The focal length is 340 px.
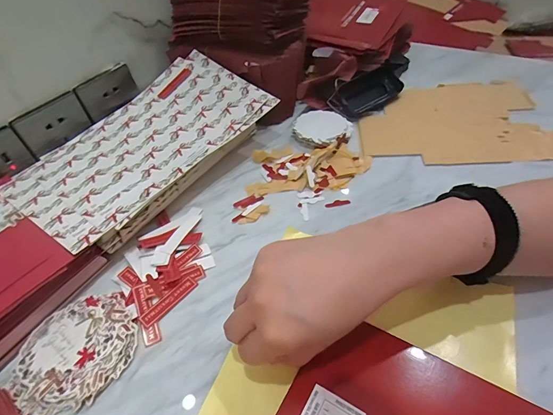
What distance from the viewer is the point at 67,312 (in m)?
0.319

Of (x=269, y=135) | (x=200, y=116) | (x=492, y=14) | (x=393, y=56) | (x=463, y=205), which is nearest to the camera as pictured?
(x=463, y=205)

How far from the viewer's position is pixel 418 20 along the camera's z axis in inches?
35.29

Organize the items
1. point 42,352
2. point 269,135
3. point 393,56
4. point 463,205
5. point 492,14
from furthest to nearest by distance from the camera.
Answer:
point 492,14 → point 393,56 → point 269,135 → point 42,352 → point 463,205

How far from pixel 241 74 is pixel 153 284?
0.989 feet

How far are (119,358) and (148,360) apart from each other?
0.077 feet

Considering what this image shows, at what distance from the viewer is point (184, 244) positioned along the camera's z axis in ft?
1.213

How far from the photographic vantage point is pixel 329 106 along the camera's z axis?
0.500 metres

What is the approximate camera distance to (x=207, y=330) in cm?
30.6

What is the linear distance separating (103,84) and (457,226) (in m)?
0.475

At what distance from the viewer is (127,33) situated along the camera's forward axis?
1.608 feet

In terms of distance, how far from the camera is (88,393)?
0.898 feet

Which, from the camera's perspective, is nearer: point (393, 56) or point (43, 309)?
point (43, 309)

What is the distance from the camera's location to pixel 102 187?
383 millimetres

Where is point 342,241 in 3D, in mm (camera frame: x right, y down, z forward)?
(46, 24, 239)

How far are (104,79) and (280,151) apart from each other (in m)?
0.262

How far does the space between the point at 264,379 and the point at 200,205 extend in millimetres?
218

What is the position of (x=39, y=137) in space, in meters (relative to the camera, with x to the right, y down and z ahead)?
(-0.300, -0.089, 0.441)

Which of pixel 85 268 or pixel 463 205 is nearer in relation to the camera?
pixel 463 205

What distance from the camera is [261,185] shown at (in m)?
0.428

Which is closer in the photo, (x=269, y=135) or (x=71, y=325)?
(x=71, y=325)

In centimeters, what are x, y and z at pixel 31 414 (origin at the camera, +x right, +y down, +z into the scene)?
(-19.2, 16.2, 27.5)

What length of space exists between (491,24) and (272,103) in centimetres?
84.5
